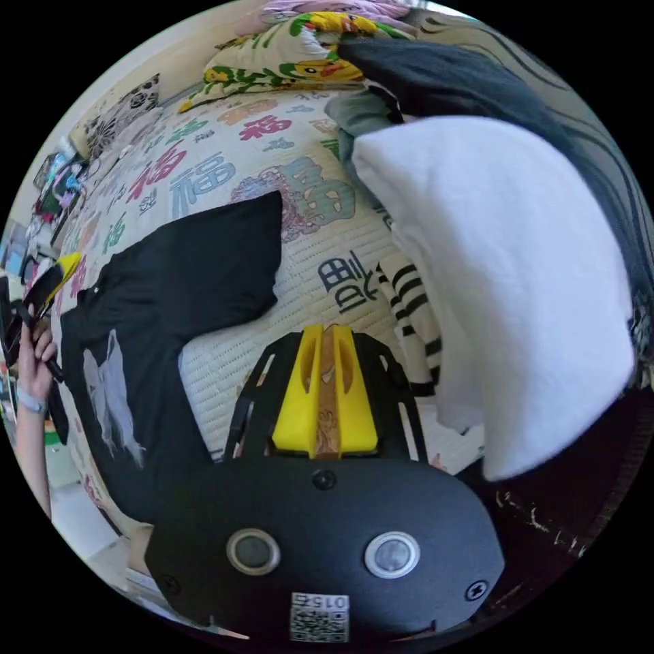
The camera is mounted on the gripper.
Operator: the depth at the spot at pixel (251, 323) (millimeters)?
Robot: 212 millimeters
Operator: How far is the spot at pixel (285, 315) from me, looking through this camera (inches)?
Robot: 8.4 inches
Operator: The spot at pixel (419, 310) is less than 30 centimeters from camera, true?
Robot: yes
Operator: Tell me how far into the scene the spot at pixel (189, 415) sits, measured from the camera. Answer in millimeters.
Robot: 198 millimeters
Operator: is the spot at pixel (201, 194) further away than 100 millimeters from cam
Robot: yes
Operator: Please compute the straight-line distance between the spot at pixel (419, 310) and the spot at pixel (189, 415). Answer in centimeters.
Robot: 28.9 centimeters
